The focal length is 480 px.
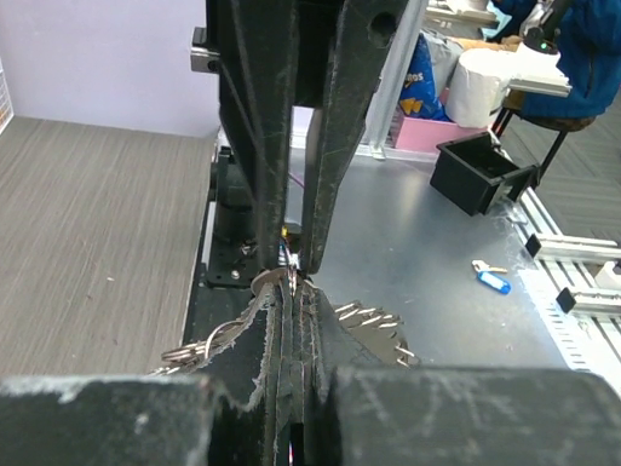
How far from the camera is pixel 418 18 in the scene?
76.6cm

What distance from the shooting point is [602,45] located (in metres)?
1.260

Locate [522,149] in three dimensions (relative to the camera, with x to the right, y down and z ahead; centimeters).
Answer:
(124.0, -48.9, 279.2)

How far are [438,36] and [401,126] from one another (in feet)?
0.556

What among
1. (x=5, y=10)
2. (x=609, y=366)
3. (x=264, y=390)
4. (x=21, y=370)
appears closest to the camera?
(x=264, y=390)

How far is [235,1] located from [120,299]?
0.484 meters

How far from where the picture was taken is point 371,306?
605 millimetres

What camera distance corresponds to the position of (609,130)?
3.276 metres

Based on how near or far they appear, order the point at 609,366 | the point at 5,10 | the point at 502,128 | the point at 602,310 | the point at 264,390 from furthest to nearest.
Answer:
the point at 502,128
the point at 5,10
the point at 602,310
the point at 609,366
the point at 264,390

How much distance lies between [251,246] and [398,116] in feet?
1.388

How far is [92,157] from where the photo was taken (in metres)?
0.744

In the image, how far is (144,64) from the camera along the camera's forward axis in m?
0.778

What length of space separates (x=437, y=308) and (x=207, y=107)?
51.8cm

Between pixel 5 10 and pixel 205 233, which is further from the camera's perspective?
pixel 5 10

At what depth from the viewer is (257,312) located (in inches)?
4.55

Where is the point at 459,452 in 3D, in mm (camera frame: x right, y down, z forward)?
(10, 15, 31)

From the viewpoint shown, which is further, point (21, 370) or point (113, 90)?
point (113, 90)

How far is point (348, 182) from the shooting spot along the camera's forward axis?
0.813 metres

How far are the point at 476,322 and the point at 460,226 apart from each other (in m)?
0.203

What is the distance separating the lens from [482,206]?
78.5 centimetres

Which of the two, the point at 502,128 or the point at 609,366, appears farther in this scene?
the point at 502,128

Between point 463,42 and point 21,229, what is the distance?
3.296 ft

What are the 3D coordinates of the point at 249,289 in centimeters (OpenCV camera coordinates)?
(-7.6, 7.1, 59.3)
